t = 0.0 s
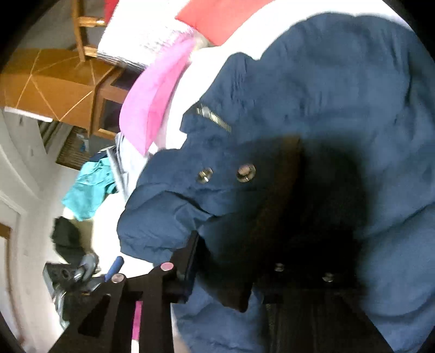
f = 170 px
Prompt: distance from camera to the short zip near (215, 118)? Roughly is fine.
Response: 18 centimetres

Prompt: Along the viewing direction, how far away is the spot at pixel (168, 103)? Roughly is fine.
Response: 47 centimetres

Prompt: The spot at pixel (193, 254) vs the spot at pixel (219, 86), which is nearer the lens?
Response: The spot at pixel (193, 254)

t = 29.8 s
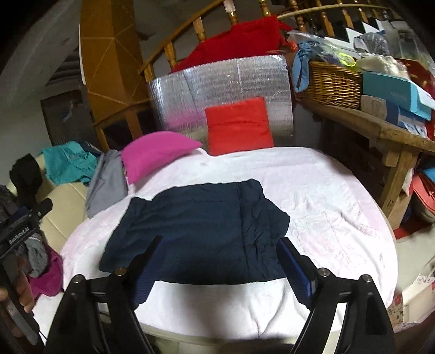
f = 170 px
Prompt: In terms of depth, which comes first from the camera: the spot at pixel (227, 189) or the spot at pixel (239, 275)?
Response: The spot at pixel (239, 275)

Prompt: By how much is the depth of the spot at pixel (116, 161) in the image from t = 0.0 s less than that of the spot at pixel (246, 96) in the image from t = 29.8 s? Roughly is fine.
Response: 33 centimetres

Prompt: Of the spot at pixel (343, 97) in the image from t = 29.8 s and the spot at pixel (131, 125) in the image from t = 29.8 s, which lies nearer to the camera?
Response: The spot at pixel (343, 97) in the image from t = 29.8 s

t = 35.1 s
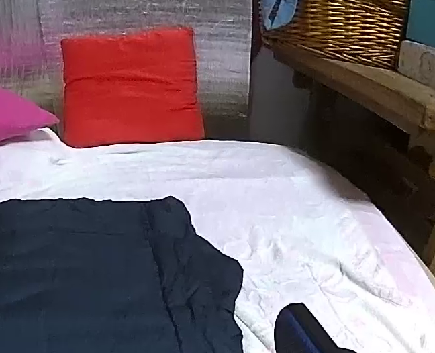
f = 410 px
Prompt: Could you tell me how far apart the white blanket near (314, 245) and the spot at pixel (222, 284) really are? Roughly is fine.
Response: 23 centimetres

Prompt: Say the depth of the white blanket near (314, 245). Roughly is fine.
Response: 67 centimetres

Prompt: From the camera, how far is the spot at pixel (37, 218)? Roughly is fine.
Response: 54 centimetres

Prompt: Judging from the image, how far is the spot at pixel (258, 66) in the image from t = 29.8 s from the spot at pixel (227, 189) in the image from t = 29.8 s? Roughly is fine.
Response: 89 centimetres

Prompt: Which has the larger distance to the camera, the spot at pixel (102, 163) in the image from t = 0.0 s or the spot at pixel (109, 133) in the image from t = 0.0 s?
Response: The spot at pixel (109, 133) in the image from t = 0.0 s

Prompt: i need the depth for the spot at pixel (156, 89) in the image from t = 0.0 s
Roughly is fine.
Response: 38 centimetres

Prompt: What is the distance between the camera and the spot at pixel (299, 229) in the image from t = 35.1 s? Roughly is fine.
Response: 71 centimetres

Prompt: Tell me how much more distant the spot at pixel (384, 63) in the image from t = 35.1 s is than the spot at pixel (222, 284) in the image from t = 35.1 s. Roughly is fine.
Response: 41 centimetres

